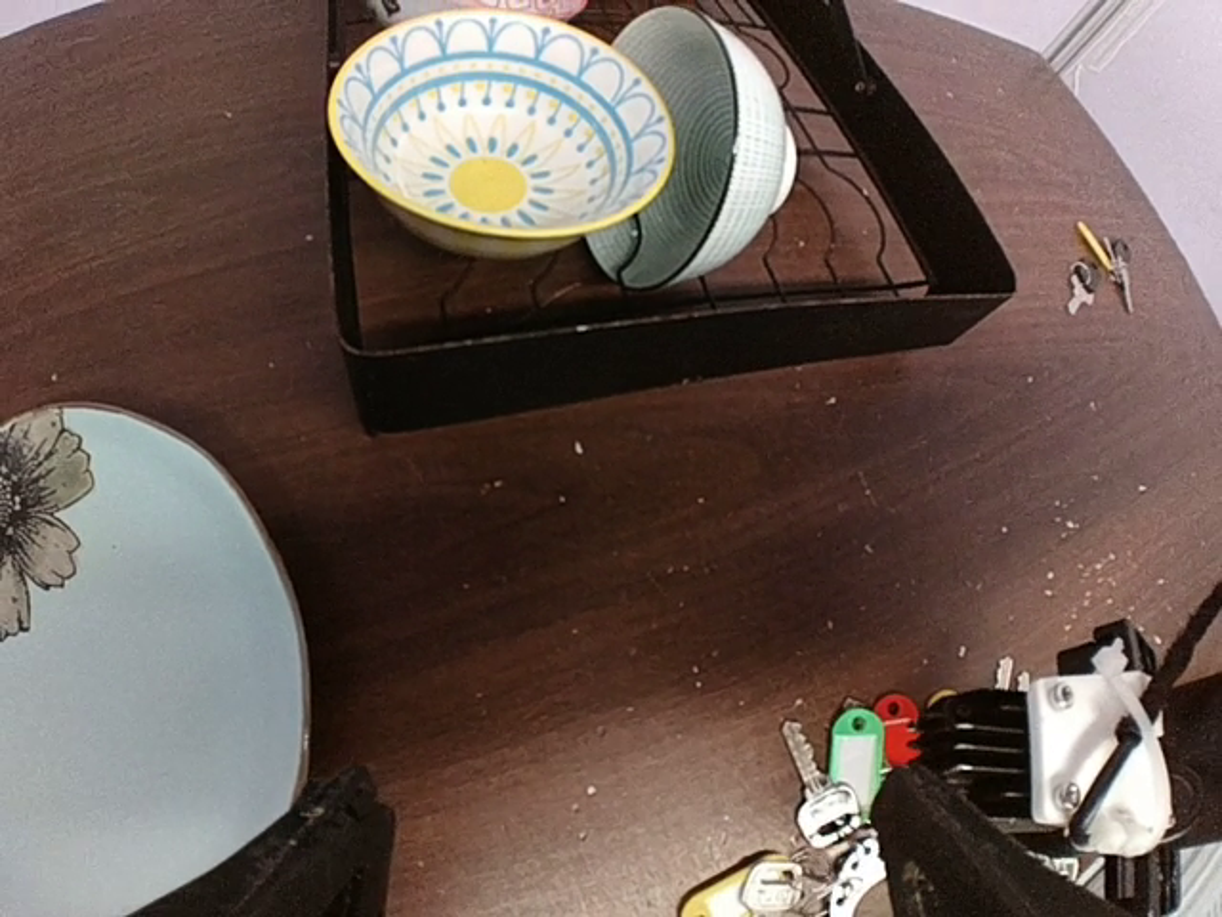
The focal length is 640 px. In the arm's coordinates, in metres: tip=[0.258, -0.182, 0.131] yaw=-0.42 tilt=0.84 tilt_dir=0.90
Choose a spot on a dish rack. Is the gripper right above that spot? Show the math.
Dish rack: pixel (881, 258)
Going straight down, the gripper lands at: (543, 758)
Gap right in the picture ≈ 0.154 m
Gap up in the picture ≈ 0.224 m
Picture right, in the arm's axes = (cos(yaw), sin(yaw)) = (cos(-0.42), sin(-0.42)) = (0.913, -0.408)
Picture up, in the arm's axes = (-sin(yaw), cos(yaw)) = (0.408, 0.913)
Move = gap right × picture right + gap up × picture up = 0.154 × (0.913, -0.408) + 0.224 × (0.408, 0.913) = (0.232, 0.142) m
New position = tip + move = (0.258, -0.182) + (0.232, 0.142) = (0.490, -0.040) m
Length of the move = √(0.232² + 0.142²) = 0.272 m
Lined up (within 0.02 m)? 0.272 ≥ 0.02, so no
